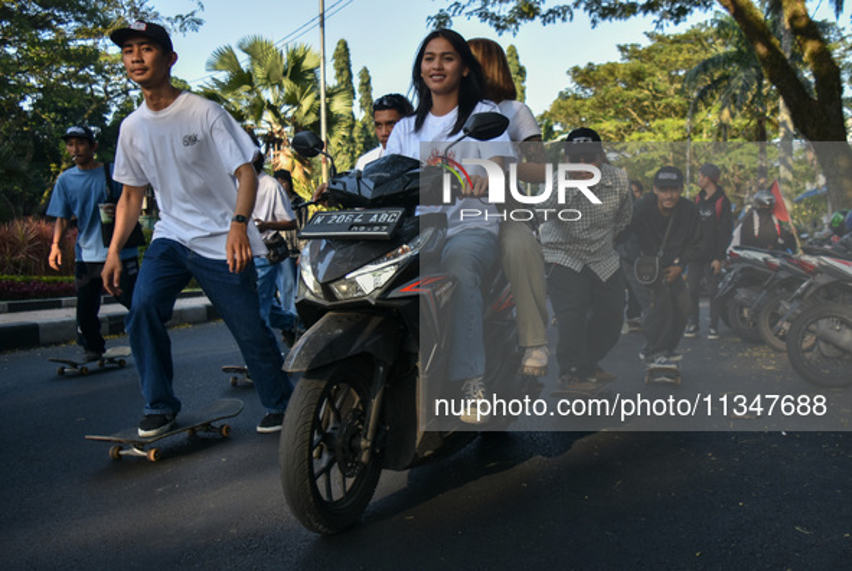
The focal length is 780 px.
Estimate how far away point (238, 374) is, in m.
5.836
